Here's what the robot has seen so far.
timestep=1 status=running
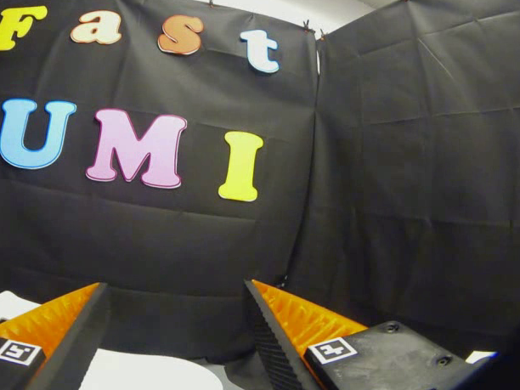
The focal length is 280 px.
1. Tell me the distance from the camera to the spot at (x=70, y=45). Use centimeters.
83.4 cm
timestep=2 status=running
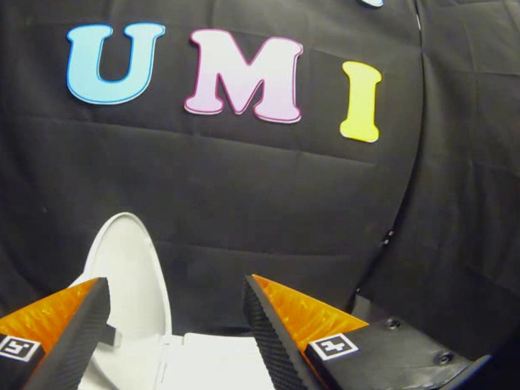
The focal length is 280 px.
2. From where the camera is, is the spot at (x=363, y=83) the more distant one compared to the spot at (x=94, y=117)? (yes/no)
yes
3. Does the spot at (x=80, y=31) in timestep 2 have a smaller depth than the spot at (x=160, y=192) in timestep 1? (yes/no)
yes
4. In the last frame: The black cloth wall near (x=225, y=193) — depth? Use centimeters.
85.2 cm
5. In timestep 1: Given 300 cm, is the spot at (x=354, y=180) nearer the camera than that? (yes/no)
yes
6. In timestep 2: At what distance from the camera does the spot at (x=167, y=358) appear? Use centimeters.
49.9 cm
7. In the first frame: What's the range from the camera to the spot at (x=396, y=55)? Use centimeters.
98.6 cm
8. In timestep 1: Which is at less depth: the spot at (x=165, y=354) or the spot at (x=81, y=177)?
the spot at (x=81, y=177)
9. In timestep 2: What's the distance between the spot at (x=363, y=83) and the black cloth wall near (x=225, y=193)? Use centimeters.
68.0 cm
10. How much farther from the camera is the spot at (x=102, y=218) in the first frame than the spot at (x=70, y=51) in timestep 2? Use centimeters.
26.8 cm
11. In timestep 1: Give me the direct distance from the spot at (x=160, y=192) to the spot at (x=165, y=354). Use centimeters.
83.9 cm
